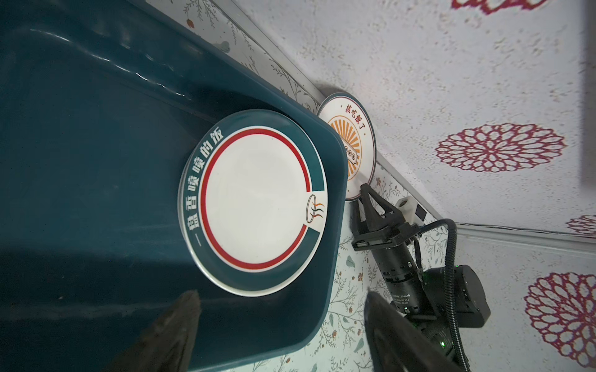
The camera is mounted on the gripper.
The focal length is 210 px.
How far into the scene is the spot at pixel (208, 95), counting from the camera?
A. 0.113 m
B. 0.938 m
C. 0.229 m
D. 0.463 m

C

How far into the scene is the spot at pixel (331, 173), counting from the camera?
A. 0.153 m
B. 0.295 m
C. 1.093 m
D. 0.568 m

B

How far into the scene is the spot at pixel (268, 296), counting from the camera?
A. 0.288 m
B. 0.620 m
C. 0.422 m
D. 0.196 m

A

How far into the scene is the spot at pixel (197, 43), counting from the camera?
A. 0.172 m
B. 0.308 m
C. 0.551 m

A

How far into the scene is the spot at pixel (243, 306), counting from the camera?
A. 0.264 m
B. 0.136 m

A

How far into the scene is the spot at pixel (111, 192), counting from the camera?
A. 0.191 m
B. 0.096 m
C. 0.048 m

A

